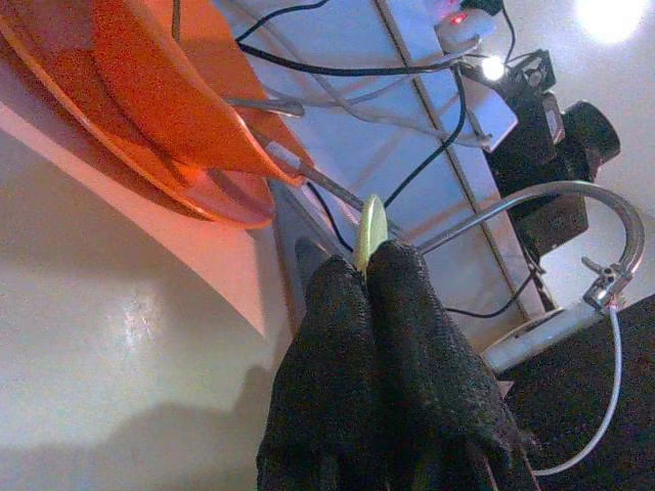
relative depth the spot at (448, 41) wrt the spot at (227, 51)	6.2 in.
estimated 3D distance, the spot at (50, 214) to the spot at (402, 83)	16.8 in.
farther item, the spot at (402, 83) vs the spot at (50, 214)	The spot at (402, 83).
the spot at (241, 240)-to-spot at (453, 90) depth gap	8.2 in.
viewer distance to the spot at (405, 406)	2.4 in.
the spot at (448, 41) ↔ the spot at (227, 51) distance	11.3 in.
